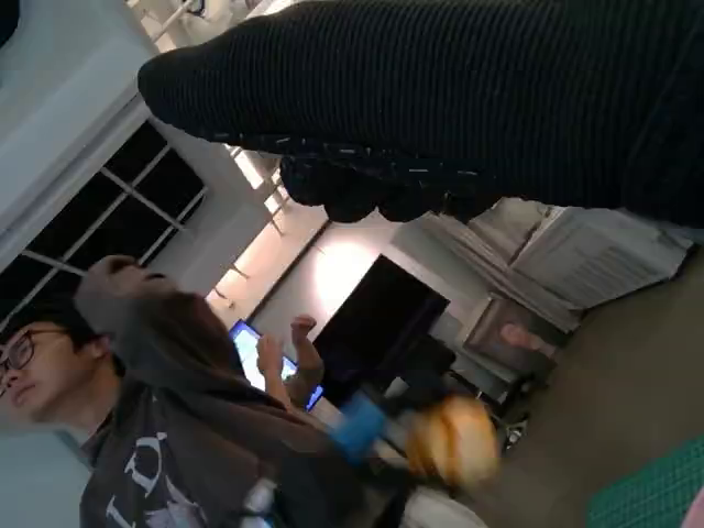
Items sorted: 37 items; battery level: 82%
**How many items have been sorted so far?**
37 items

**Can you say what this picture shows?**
A tilted, partly blurred indoor view shows someone in glasses and a dark hoodie, with screens behind them and a large dark ribbed shape across the top.

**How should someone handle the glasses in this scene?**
Gently, by the frame, without touching the lenses.

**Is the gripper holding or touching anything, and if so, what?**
Nothing that can be clearly seen.

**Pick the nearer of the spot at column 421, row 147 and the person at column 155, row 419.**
spot at column 421, row 147

